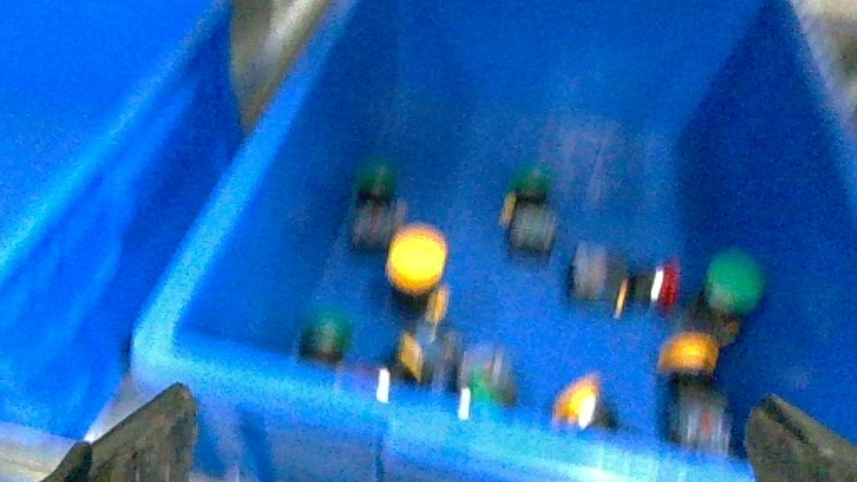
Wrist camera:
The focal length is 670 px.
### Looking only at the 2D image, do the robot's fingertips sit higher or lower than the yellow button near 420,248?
lower

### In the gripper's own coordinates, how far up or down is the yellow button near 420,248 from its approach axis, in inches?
down 6.4 in

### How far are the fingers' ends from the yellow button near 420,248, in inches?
approx. 15.0 in

